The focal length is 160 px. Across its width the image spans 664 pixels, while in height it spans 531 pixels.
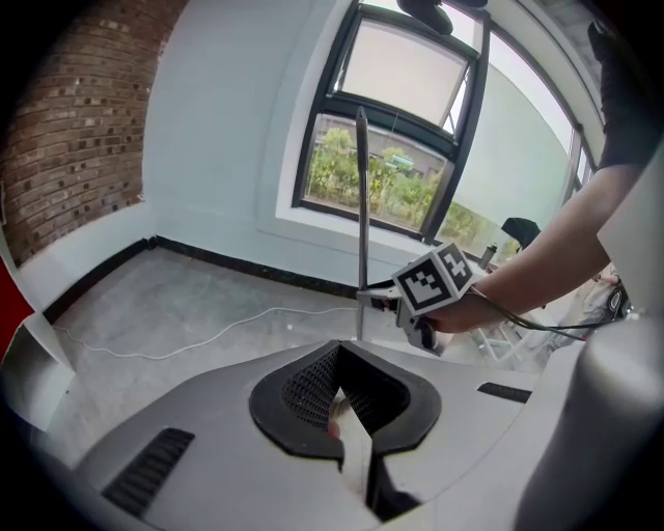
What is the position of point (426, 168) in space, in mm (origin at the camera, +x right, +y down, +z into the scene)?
(572, -616, 835)

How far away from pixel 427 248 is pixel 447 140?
682mm

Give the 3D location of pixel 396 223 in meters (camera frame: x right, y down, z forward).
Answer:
(0.405, -0.282, 1.017)

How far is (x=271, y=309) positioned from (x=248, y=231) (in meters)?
0.406

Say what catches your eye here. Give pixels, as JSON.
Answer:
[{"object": "broom handle", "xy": [361, 206]}]

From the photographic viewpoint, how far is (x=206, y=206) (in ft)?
2.191

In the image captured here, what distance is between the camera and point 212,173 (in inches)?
23.16

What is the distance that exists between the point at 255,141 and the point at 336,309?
885 millimetres

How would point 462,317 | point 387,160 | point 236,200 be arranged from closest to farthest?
point 462,317 → point 236,200 → point 387,160

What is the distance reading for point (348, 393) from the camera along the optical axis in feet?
0.292

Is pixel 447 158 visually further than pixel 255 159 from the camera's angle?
Yes

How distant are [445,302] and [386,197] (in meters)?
0.945

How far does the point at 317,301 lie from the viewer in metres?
0.825

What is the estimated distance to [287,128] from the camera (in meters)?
0.506

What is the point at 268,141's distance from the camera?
0.531 m

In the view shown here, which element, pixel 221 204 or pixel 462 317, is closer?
pixel 462 317

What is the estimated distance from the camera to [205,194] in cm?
63.7

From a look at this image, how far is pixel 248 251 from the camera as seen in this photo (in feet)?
2.566
